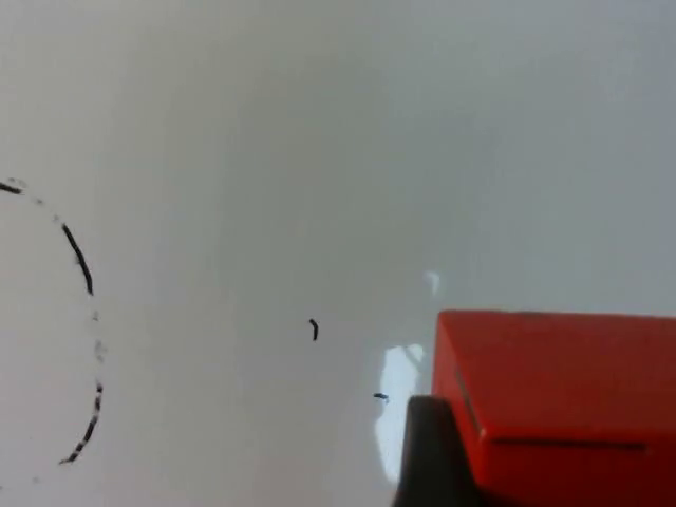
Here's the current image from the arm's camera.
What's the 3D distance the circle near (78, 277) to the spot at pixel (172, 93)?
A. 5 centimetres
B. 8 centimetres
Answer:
B
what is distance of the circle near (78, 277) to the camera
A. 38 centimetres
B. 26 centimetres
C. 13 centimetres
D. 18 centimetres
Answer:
B
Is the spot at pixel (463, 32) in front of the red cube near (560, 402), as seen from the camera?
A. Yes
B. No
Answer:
B
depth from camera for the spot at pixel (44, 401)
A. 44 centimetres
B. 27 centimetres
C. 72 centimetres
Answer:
B
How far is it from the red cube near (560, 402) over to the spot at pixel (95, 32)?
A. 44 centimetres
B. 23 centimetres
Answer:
B
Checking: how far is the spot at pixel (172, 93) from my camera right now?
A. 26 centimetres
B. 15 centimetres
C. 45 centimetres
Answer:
A
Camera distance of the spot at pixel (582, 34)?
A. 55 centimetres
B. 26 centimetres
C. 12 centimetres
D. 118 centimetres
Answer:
B
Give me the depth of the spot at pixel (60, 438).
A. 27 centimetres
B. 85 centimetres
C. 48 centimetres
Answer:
A
